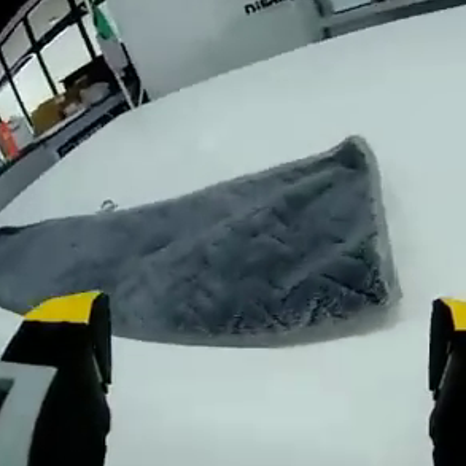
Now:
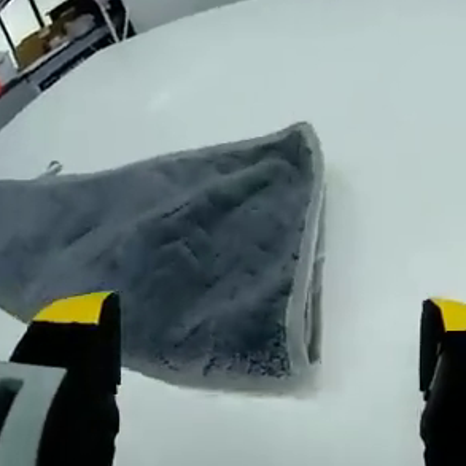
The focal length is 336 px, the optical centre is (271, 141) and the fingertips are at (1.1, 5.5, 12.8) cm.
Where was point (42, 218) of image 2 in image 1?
[106, 243]
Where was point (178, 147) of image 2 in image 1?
[241, 173]
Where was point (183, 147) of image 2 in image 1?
[246, 172]
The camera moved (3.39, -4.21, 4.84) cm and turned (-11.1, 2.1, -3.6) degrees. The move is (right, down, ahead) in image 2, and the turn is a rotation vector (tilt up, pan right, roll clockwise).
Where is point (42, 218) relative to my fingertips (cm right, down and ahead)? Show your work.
In image 1: (106, 243)
Lens distortion: too large to triangulate
Depth: about 24.4 cm
Right of the camera: about -20.5 cm
Down from the camera: about 6.9 cm
From the fingertips = (right, down, depth) - fingertips = (-20.5, 6.9, 24.4) - (1.1, 5.5, 12.8) = (-21.6, 1.4, 11.6) cm
Between the fingers? no
